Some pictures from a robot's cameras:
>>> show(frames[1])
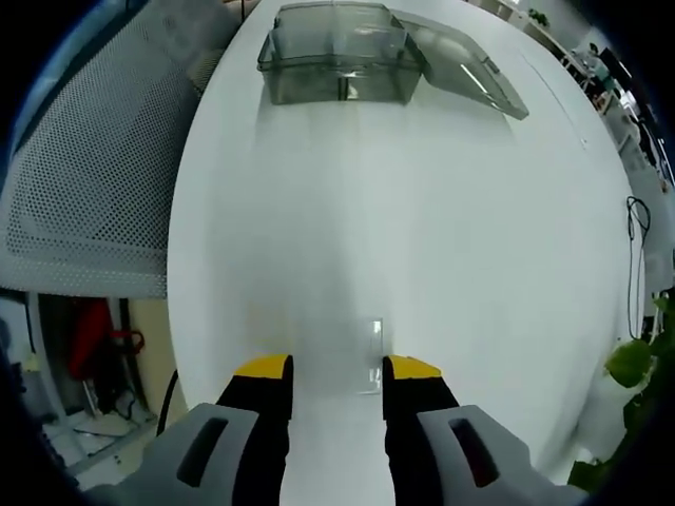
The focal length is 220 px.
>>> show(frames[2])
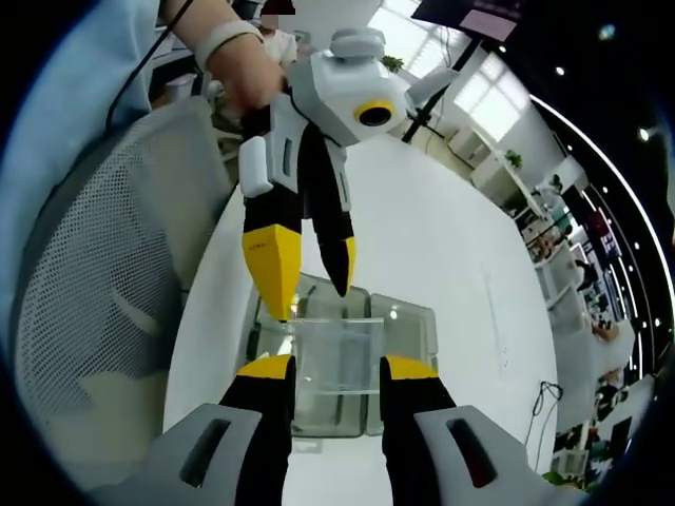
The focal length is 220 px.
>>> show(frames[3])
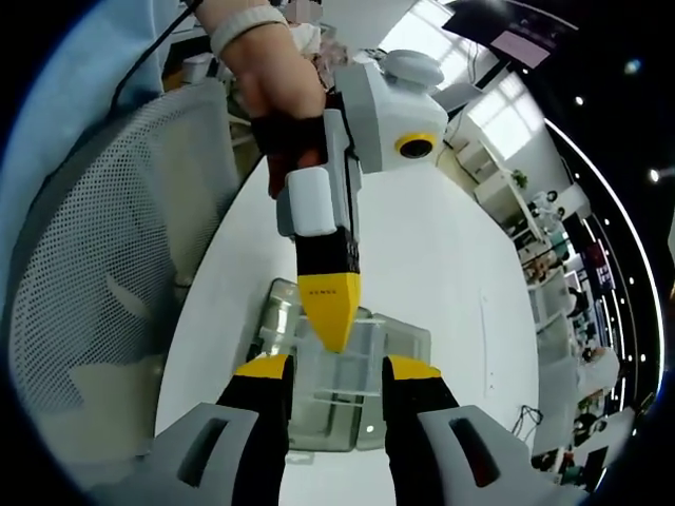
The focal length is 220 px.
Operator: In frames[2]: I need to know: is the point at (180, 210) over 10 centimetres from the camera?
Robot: yes
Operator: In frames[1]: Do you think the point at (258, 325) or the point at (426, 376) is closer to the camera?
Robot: the point at (426, 376)
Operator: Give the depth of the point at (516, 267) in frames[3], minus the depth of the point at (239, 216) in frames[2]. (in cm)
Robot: 51.5 centimetres
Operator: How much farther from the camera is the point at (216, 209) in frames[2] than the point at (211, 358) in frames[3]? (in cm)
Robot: 9.5 centimetres
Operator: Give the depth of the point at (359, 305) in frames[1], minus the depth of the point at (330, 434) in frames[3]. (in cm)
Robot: -6.6 centimetres
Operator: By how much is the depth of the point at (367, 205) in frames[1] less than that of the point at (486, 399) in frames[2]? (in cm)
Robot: 15.7 centimetres
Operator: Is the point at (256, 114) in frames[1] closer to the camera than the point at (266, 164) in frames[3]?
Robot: yes
